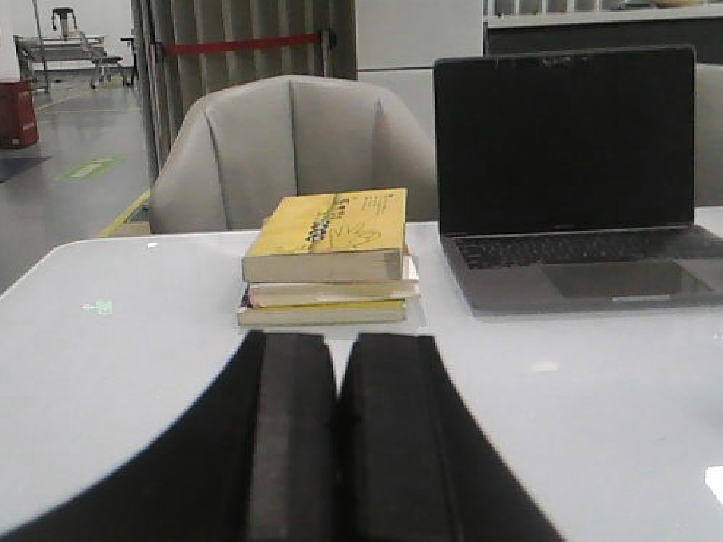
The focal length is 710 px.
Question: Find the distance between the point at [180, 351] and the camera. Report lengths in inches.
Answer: 24.1 inches.

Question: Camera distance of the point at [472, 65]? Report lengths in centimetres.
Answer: 81.2 centimetres.

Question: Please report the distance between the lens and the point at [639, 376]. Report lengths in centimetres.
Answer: 55.1 centimetres.

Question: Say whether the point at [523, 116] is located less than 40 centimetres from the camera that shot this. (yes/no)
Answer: No.

